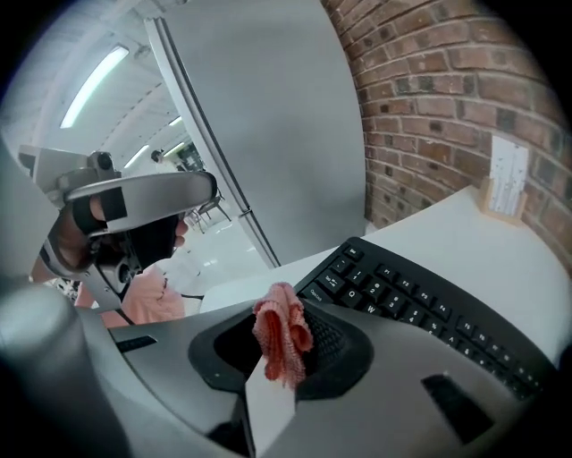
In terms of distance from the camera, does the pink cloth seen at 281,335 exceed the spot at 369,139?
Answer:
no
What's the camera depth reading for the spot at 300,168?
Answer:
I'd say 42.7 centimeters.
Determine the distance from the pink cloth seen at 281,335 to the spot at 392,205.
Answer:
It comes to 63.1 centimeters.
